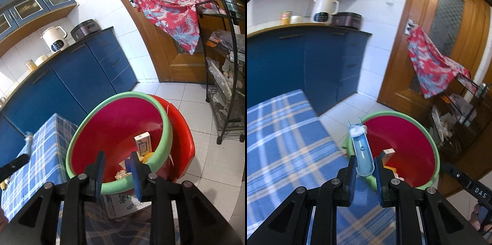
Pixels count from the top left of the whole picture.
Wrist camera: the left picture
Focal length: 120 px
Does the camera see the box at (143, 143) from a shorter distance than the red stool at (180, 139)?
no
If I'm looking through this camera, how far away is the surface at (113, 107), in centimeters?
around 33.2 cm
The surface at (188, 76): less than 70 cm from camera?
no
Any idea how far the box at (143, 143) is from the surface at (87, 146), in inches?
around 7.0 in
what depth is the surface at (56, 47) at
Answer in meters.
around 0.718 m
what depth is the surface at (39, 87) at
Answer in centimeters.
around 60.9 cm
